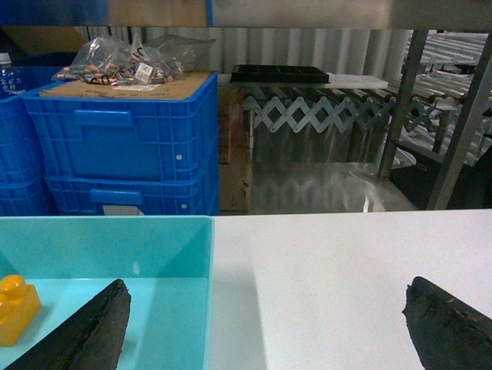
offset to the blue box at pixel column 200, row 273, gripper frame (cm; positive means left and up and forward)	5.9, -24.6, 28.1
